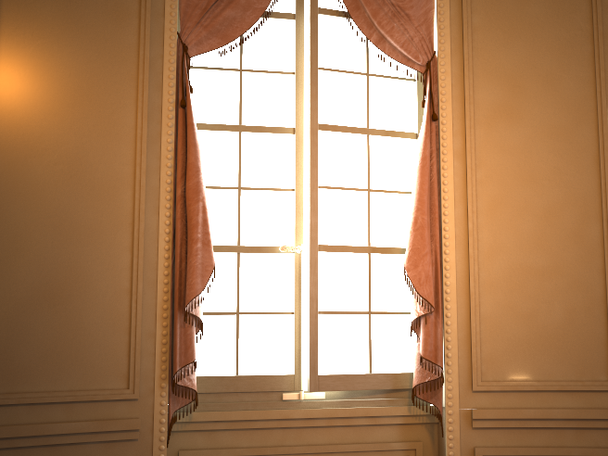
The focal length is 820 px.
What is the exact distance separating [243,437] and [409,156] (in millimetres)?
1665

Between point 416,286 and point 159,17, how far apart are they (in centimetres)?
178

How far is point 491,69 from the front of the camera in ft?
13.6

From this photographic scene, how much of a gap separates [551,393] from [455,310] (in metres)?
0.61

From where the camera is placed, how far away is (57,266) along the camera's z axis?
3648 millimetres

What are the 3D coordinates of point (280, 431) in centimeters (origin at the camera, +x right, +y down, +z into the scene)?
(-11, 100, 407)

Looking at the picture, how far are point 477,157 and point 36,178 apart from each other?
2072 millimetres

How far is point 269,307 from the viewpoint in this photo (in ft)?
13.6

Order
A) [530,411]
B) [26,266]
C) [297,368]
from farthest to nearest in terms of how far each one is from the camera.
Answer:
[297,368], [530,411], [26,266]

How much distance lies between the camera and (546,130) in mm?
4039

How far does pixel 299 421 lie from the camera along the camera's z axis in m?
4.07

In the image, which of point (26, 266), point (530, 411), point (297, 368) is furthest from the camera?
point (297, 368)

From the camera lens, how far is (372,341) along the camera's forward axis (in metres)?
4.14

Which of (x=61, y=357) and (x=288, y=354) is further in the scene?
(x=288, y=354)

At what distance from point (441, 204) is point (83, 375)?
1846 millimetres

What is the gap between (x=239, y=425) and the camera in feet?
13.2

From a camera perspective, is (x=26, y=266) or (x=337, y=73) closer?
(x=26, y=266)

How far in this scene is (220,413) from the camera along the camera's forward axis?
13.1 feet

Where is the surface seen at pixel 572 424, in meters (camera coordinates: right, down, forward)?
(1.27, 0.93, 3.81)

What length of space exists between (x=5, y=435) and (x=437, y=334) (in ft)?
6.34

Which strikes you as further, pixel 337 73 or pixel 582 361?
pixel 337 73

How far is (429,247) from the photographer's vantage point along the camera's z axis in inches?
156

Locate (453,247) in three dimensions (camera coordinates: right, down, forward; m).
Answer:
(0.74, 0.10, 4.03)
